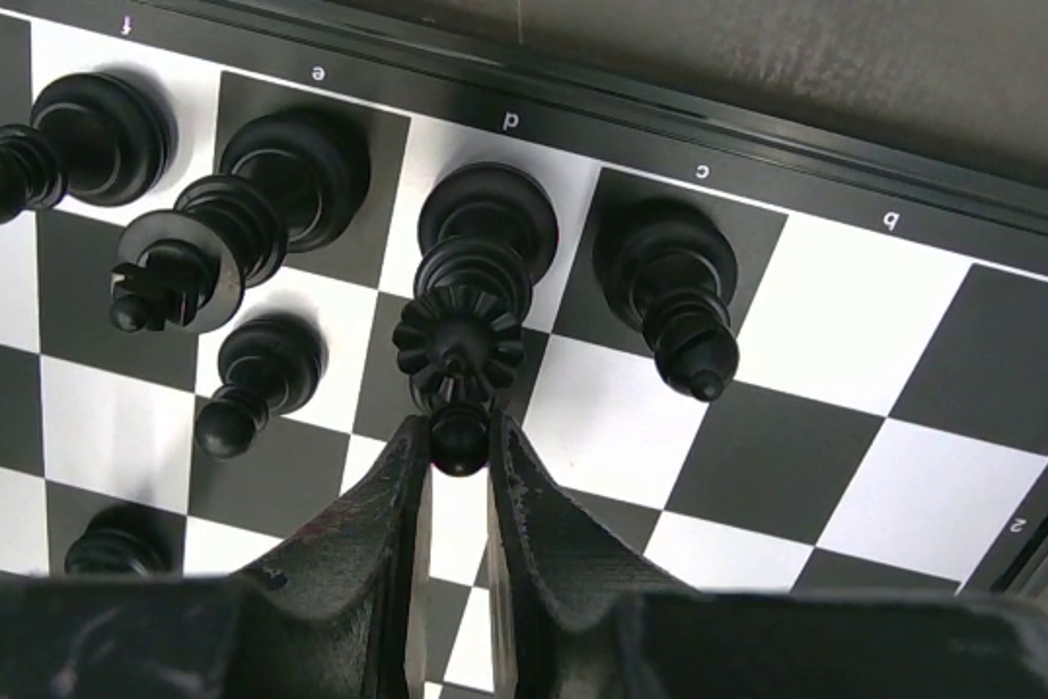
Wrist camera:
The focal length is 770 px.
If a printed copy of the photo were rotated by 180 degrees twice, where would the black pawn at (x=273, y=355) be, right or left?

Left

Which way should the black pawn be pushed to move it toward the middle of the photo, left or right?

Right

